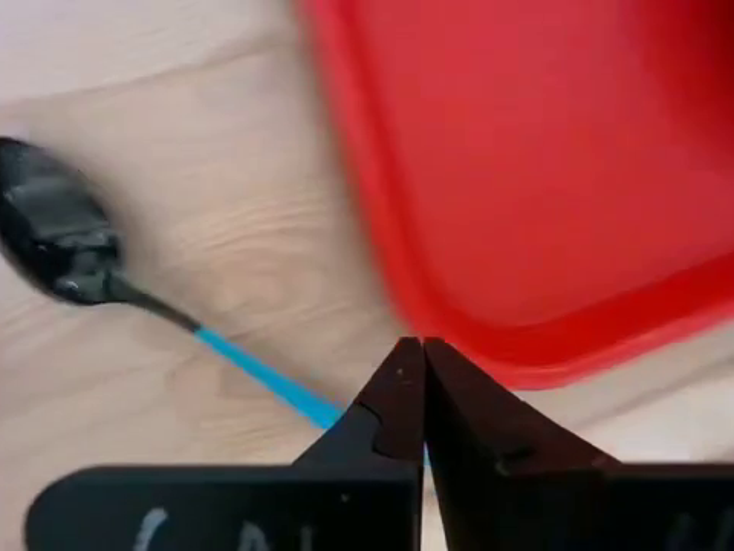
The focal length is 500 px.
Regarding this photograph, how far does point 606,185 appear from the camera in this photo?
0.211 metres

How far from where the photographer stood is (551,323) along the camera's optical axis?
0.703 ft

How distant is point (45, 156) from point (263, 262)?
0.266 ft

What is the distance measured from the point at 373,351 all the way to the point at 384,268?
0.116 ft

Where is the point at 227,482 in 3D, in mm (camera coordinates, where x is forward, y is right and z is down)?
(35, -10, 15)

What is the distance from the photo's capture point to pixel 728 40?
0.211 m

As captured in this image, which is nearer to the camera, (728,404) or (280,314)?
(280,314)

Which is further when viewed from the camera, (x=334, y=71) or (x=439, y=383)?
(x=334, y=71)

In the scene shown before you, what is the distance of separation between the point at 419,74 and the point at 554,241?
89 mm

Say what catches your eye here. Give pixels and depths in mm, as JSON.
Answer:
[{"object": "spoon", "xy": [112, 276], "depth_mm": 177}]

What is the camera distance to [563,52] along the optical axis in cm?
19.9

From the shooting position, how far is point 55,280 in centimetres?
17.2

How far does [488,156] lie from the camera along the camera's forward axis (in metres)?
0.200

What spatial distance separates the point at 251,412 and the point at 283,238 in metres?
0.071

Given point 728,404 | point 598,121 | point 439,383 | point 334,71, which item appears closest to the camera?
point 439,383

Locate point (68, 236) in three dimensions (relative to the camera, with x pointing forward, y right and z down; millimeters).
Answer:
(172, -104, -13)

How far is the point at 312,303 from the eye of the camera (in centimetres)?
19.6

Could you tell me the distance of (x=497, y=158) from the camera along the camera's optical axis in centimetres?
20.0
